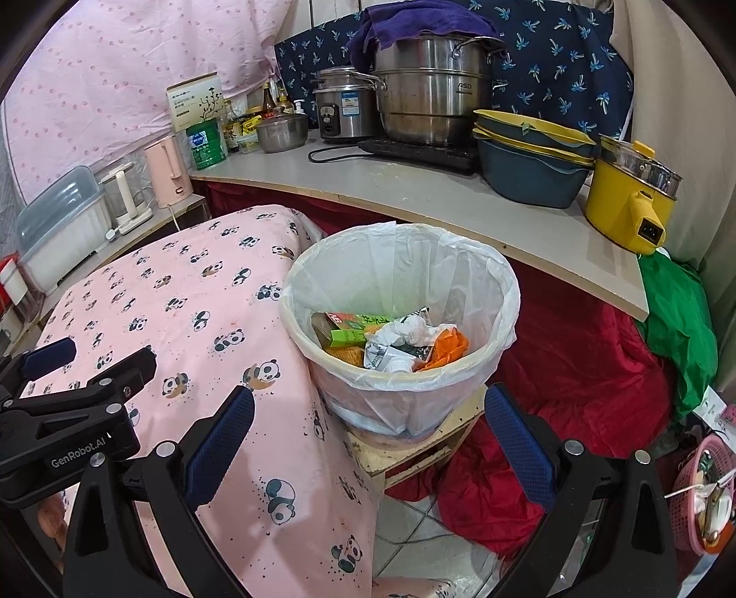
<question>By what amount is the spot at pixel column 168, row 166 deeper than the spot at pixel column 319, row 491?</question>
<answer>20 in</answer>
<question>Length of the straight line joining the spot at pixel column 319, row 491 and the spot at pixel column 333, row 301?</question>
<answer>11 in</answer>
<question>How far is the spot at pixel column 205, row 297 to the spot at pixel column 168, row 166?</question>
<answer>29 in</answer>
